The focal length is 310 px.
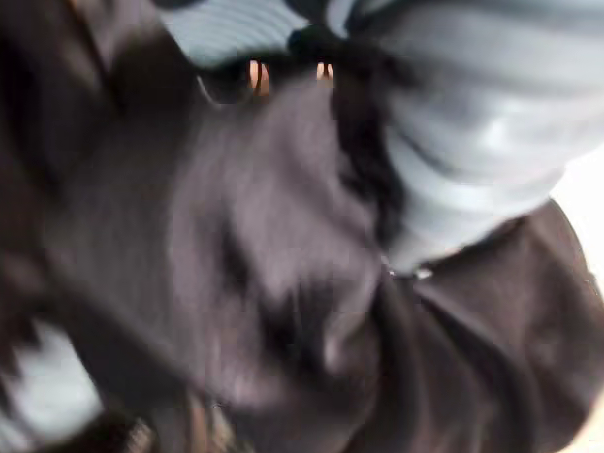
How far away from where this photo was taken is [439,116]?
2.44 inches

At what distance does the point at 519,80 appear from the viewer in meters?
0.050

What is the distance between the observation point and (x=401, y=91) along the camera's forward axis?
0.064 meters

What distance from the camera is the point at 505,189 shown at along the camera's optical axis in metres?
0.070

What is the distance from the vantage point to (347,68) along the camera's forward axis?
0.076 meters

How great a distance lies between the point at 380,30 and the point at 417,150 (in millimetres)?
25

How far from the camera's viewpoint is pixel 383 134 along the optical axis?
7.4 cm

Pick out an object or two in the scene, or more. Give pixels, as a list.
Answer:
- dark cloth (272,252)

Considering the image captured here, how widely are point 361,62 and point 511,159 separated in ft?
0.127

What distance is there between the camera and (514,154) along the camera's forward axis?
6.1 centimetres

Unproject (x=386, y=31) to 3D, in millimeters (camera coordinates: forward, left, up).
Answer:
(57, -15, 34)

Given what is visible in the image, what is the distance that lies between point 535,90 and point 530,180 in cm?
2.5

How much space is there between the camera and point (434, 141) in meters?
0.067

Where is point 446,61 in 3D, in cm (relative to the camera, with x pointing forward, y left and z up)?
(5.4, -2.4, 2.8)

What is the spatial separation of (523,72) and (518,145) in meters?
0.015
